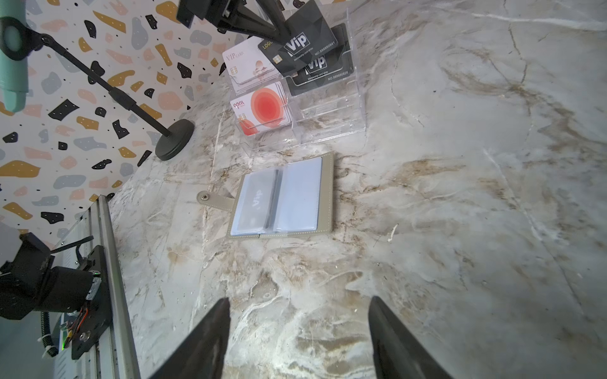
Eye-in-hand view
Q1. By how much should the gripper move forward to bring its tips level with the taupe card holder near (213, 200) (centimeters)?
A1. 24.7cm.

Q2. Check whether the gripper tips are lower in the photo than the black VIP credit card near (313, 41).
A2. Yes.

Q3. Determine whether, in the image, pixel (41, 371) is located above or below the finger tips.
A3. Pixel (41, 371) appears below the finger tips in the image.

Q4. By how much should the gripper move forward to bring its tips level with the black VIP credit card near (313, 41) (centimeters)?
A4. 22.6cm.

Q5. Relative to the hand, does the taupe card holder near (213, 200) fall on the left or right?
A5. Left for the taupe card holder near (213, 200).

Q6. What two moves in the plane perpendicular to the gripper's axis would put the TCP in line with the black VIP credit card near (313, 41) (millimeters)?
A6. Go 14mm right and 120mm up.

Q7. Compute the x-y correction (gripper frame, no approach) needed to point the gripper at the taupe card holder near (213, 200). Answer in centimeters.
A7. Move the gripper 14.5cm left and 8.9cm down.

